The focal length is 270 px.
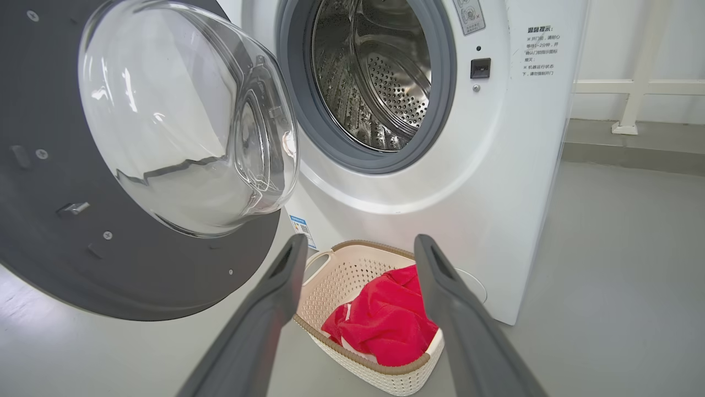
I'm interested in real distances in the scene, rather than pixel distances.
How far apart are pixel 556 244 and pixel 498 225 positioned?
0.42m

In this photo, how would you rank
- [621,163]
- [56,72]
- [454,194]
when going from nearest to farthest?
[56,72], [454,194], [621,163]

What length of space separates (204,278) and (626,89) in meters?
1.33

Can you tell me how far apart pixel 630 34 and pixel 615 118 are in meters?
0.28

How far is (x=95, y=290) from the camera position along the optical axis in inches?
8.82

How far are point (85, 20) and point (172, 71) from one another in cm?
7.2

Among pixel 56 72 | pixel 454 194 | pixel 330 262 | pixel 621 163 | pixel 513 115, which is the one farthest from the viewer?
pixel 621 163

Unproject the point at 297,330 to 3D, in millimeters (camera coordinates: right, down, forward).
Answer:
(-126, 253, 626)

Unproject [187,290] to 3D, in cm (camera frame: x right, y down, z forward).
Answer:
(-18.9, 7.9, 30.9)

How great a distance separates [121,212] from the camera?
239 millimetres

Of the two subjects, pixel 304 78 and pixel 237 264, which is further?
pixel 304 78

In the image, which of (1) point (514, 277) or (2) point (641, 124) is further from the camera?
(2) point (641, 124)

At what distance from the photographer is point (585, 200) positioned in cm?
82.2

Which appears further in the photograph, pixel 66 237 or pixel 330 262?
pixel 330 262

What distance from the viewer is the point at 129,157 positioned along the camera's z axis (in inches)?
9.46

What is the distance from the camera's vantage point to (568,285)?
0.59m

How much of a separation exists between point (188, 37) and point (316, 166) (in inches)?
13.98

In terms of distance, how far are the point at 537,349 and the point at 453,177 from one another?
1.192ft

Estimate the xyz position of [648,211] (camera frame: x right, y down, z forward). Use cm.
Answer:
(84.3, -2.7, 73.3)

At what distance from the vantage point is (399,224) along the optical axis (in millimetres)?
538

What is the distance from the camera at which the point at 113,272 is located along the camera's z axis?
23.4cm

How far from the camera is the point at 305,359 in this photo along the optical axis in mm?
564

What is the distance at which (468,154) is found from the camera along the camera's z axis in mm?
391
